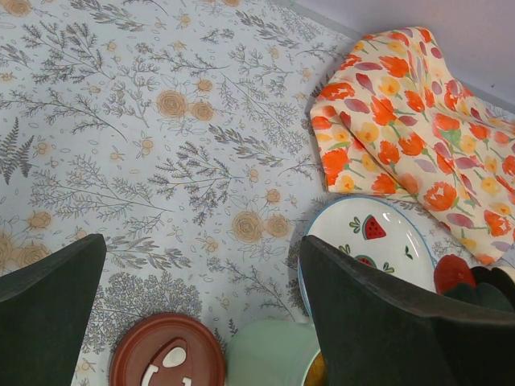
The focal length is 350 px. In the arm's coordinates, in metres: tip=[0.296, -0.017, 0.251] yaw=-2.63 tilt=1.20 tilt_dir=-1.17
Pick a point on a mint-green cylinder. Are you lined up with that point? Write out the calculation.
Mint-green cylinder: at (273, 347)
Where the gripper would land if lowered vertically: (144, 281)
Gap right in the picture ≈ 0.103 m
Gap up in the picture ≈ -0.060 m
Picture right, in the arm's axes = (cos(yaw), sin(yaw)) = (cos(-2.63), sin(-2.63)) = (-0.872, -0.490)
Picture up, in the arm's axes = (-sin(yaw), cos(yaw)) = (0.490, -0.872)
Move = gap right * picture right + gap up * picture up = 0.103 * (-0.872, -0.490) + (-0.060) * (0.490, -0.872) = (-0.119, 0.002) m
Goal = tip + move = (0.296, -0.017) + (-0.119, 0.002) = (0.177, -0.015) m
Distance to move = sqrt((-0.119)^2 + 0.002^2) = 0.119 m
Lined up (within 0.02 m)? 0.119 >= 0.02, so no
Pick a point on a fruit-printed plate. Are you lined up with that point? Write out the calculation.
Fruit-printed plate: at (358, 224)
Where the gripper would land if lowered vertically: (144, 281)
Gap right in the picture ≈ 0.277 m
Gap up in the picture ≈ 0.078 m
Picture right, in the arm's axes = (cos(yaw), sin(yaw)) = (cos(-2.63), sin(-2.63)) = (-0.872, -0.490)
Picture up, in the arm's axes = (-sin(yaw), cos(yaw)) = (0.490, -0.872)
Move = gap right * picture right + gap up * picture up = 0.277 * (-0.872, -0.490) + 0.078 * (0.490, -0.872) = (-0.203, -0.204) m
Goal = tip + move = (0.296, -0.017) + (-0.203, -0.204) = (0.093, -0.221) m
Distance to move = sqrt((-0.203)^2 + (-0.204)^2) = 0.288 m
Lined up (within 0.02 m)? 0.288 >= 0.02, so no
